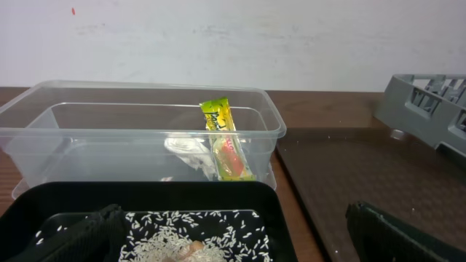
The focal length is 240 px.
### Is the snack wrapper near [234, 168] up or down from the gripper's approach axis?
down

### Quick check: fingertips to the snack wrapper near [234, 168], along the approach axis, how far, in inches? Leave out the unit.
7

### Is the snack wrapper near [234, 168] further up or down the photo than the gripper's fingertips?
up

